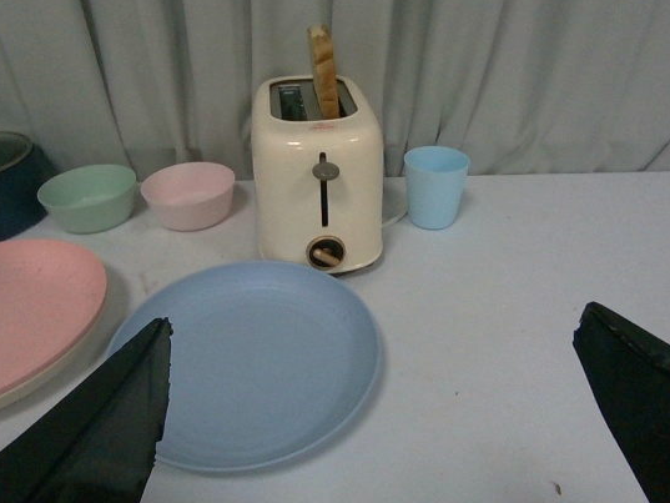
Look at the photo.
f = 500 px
The way the bread slice must go, vertically in the frame, to land at the blue plate near (276, 343) is down.
The way the bread slice must go, vertically in the frame, to land at the toaster is down.
The gripper backs away from the blue plate near (276, 343) by moving to the right.
